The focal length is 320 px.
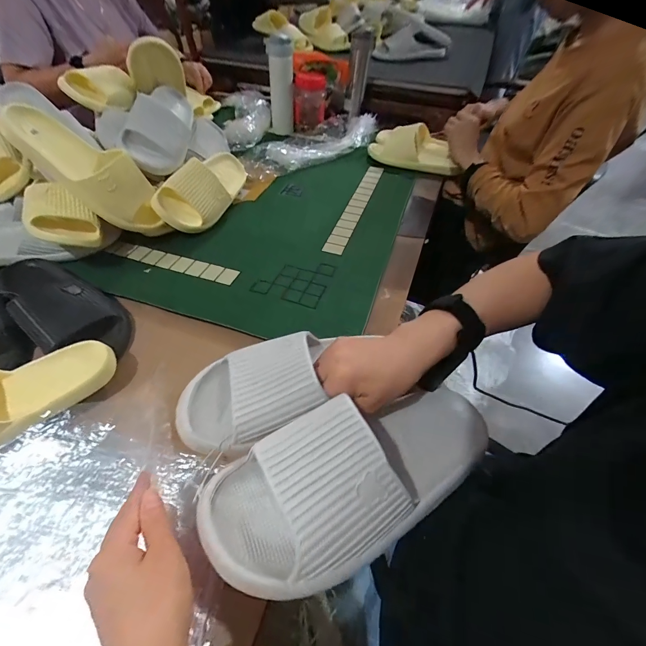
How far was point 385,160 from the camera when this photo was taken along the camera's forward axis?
3.010 ft

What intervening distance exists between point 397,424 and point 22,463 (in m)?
0.407

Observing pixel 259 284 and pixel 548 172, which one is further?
pixel 548 172

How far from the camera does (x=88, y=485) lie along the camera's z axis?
0.328 metres

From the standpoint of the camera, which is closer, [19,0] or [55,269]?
[55,269]

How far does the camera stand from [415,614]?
343 millimetres

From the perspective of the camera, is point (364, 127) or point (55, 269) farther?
point (364, 127)

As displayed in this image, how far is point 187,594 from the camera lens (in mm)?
197

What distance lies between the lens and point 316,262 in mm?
585

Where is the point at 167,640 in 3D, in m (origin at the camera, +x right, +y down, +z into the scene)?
(-0.091, 0.186, 0.177)

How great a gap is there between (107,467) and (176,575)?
0.200m

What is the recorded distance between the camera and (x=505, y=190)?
0.664 metres

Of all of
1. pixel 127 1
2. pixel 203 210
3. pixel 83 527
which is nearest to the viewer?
pixel 83 527

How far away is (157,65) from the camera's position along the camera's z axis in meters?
0.653

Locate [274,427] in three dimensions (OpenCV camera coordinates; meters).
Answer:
(-0.045, 0.094, 0.279)

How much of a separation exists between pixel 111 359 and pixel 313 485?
33.2cm

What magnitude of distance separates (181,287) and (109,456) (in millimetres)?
280

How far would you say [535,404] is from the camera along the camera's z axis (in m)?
1.213

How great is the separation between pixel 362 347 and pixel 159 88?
0.765 m

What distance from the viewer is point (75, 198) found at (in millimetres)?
508

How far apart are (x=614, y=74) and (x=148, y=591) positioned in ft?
2.889

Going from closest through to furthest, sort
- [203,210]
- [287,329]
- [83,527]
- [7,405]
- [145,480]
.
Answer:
1. [145,480]
2. [83,527]
3. [7,405]
4. [287,329]
5. [203,210]

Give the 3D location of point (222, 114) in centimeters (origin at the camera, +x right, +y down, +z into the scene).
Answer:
(-37.6, -77.4, 117.6)
